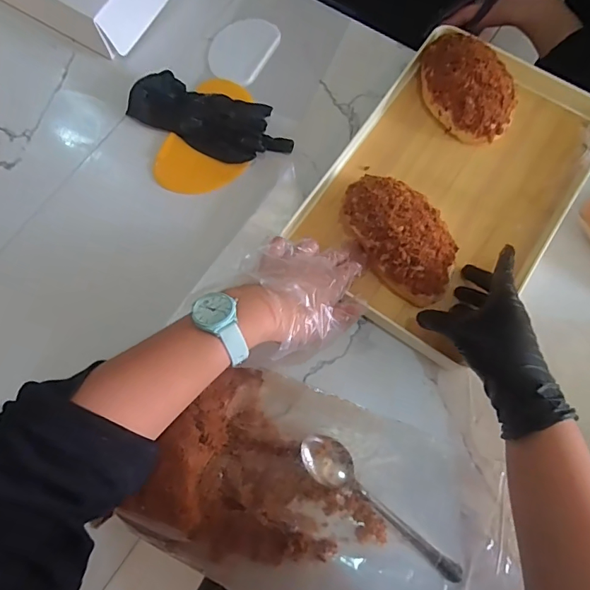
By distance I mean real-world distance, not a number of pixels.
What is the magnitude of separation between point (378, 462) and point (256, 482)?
0.115 metres

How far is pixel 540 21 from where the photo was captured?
817 millimetres

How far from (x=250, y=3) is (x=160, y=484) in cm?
57.0

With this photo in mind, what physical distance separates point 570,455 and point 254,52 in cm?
53.1

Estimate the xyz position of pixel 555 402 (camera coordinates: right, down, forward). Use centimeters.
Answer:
(18.0, 7.5, 30.5)

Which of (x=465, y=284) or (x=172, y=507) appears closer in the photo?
(x=172, y=507)

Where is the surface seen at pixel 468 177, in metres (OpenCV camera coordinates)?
(0.191, -0.129, 0.494)

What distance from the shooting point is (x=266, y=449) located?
1.339ft

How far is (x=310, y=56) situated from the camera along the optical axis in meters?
0.547

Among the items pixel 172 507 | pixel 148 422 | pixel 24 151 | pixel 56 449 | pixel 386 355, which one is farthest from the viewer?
pixel 24 151

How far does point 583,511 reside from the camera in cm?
27.9

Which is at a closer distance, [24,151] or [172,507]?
[172,507]

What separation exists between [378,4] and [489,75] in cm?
100.0

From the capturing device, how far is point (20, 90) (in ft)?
1.765

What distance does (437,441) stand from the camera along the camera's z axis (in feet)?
1.360

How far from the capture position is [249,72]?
54.0cm

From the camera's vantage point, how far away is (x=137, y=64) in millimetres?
549

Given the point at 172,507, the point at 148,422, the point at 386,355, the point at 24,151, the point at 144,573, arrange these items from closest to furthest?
the point at 148,422 < the point at 172,507 < the point at 386,355 < the point at 24,151 < the point at 144,573

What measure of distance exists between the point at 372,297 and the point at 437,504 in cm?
20.3

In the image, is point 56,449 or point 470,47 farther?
point 470,47

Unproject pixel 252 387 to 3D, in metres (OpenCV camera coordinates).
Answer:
(-0.039, 0.084, 0.395)

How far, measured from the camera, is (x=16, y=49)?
0.547 m

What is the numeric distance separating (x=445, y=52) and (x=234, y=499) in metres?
0.507
